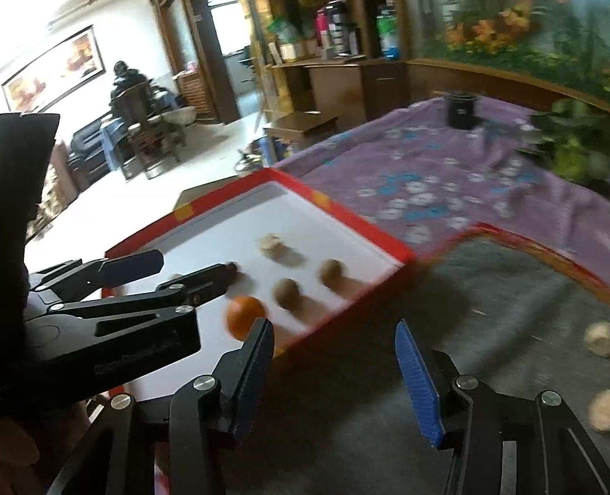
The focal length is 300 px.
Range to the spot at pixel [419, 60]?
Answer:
117.5 centimeters
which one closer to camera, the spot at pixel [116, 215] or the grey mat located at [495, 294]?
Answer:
The grey mat located at [495, 294]
